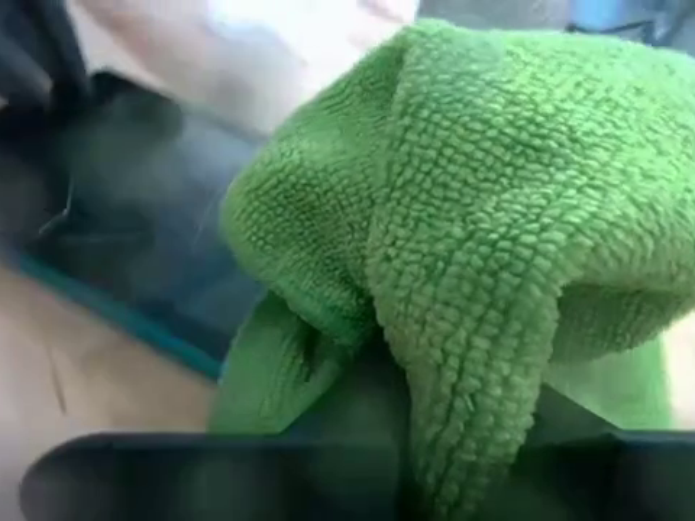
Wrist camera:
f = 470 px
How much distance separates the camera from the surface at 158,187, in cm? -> 20.1 cm.
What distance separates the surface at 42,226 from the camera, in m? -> 0.180 m, roughly.
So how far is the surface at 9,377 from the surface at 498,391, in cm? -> About 14.2 cm, straight-line.
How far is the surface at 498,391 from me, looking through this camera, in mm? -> The depth is 62 mm.
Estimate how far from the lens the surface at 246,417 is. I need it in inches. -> Depth: 3.7 in.
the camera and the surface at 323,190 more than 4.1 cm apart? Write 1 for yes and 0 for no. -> 1
